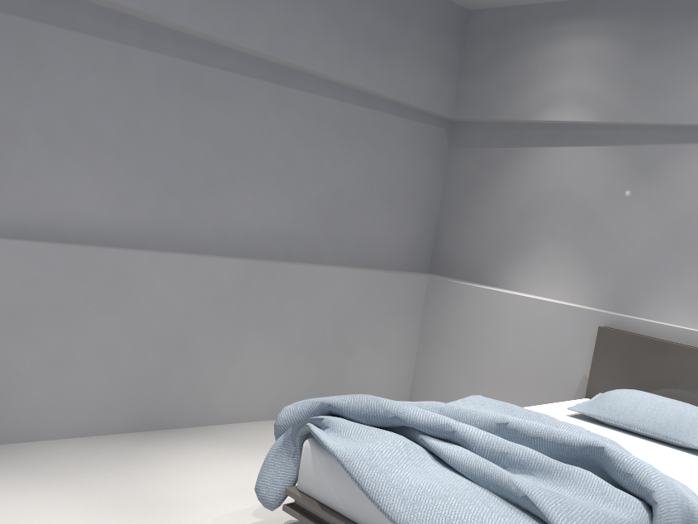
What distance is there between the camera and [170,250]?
150 inches

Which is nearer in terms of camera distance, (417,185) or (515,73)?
(515,73)

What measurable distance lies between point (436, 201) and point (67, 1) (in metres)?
2.79

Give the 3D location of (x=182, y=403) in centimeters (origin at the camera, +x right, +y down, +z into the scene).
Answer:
(-86, 73, 384)

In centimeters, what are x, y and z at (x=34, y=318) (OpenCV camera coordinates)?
(-139, 25, 329)

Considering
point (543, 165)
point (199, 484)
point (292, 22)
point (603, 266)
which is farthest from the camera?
point (543, 165)

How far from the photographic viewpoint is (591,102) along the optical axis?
4.34 meters

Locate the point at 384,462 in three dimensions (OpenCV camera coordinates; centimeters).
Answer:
(11, 62, 230)

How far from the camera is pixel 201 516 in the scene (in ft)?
9.34

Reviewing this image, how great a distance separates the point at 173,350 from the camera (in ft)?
12.3

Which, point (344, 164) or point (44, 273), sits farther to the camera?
point (344, 164)

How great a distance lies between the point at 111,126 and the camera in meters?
3.49

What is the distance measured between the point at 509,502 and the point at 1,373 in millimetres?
2255

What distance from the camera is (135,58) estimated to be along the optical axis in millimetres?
3512

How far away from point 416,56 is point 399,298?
5.15 feet

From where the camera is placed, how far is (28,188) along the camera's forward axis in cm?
327

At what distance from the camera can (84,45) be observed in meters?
3.34

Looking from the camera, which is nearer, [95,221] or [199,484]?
[199,484]

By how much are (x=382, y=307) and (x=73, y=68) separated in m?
2.30

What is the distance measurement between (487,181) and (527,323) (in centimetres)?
106

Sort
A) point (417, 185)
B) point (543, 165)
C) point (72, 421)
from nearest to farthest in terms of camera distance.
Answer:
point (72, 421)
point (543, 165)
point (417, 185)

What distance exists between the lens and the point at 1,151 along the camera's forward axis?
3.17 m

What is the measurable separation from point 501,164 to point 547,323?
116 cm
